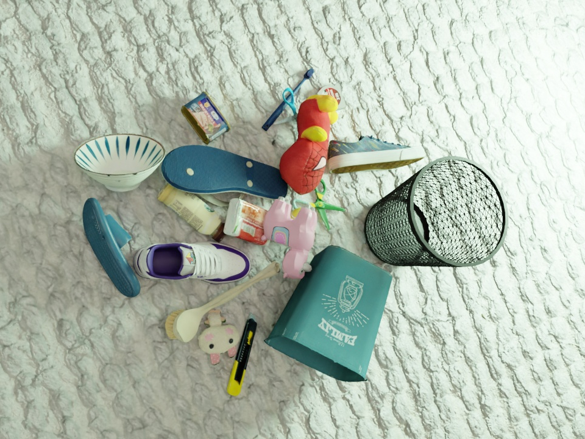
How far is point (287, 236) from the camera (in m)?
1.119
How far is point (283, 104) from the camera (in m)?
1.264
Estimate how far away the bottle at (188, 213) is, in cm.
116.8
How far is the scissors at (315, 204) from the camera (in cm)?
126.2
